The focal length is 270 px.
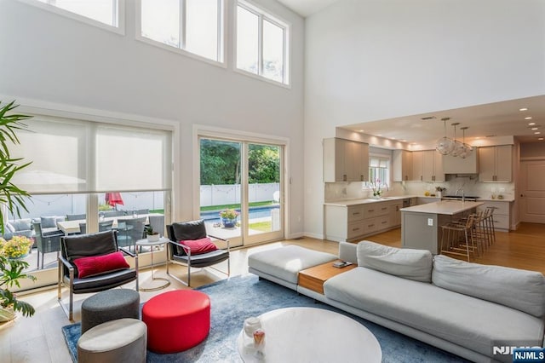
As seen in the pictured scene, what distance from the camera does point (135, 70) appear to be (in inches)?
169

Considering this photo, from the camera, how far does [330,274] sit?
10.5ft

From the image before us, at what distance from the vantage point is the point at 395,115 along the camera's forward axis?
18.0ft

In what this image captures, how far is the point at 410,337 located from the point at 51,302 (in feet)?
13.1

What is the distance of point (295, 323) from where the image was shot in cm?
221

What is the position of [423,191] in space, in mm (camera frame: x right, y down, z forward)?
(5293, 343, 9609)

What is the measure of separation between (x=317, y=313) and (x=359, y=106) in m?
4.84

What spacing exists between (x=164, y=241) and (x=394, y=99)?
16.3 ft

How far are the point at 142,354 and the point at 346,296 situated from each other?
187cm

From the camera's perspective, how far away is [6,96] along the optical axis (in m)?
3.29

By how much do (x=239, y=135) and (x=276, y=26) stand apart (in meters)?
3.09

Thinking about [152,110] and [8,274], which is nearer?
[8,274]

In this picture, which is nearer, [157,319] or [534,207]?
[157,319]

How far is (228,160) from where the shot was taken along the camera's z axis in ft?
18.6

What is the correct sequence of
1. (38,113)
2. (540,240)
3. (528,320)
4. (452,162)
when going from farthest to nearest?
(452,162), (540,240), (38,113), (528,320)

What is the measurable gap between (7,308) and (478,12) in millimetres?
7582

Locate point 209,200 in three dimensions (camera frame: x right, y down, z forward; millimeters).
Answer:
(-1226, 375, 5375)

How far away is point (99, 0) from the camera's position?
158 inches

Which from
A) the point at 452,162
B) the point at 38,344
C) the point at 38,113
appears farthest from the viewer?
the point at 452,162

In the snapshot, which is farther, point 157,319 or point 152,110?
point 152,110

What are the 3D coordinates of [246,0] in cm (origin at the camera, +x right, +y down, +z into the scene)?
(-55, -385, 584)

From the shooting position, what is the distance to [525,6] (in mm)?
4059

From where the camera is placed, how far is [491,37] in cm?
437
